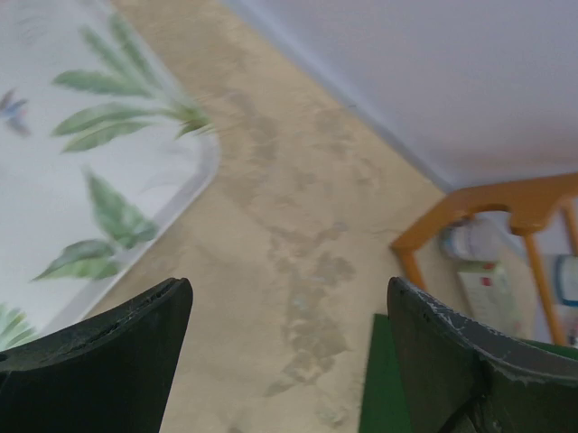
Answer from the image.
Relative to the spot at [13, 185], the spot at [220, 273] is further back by 0.091 m.
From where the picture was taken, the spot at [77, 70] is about 0.305 m away.
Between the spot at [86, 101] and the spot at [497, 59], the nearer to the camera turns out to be the spot at [86, 101].
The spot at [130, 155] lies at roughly 0.323 m from the camera.
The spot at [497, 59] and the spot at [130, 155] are 0.346 m apart.
